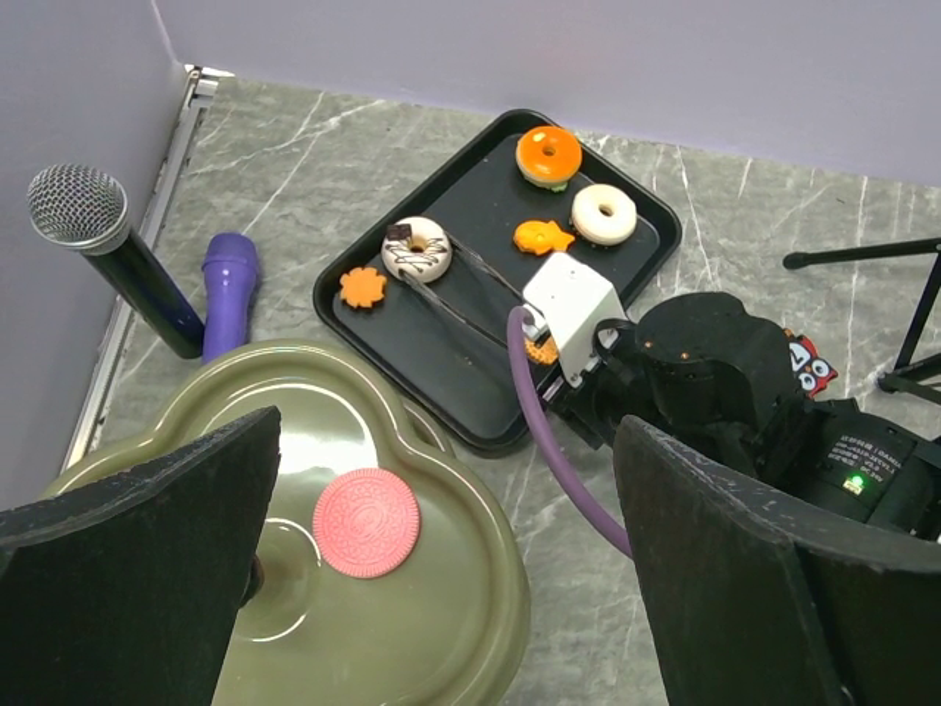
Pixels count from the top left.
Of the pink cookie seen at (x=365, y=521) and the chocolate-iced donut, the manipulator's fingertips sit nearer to the pink cookie.
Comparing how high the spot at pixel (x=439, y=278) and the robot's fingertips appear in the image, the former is higher.
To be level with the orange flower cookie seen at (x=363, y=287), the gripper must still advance 32 centimeters.
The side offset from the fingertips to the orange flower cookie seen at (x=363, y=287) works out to 10 centimeters to the left.
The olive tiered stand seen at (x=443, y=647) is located 13 centimeters from the end effector's fingertips.
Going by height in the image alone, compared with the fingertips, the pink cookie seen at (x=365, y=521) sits lower.
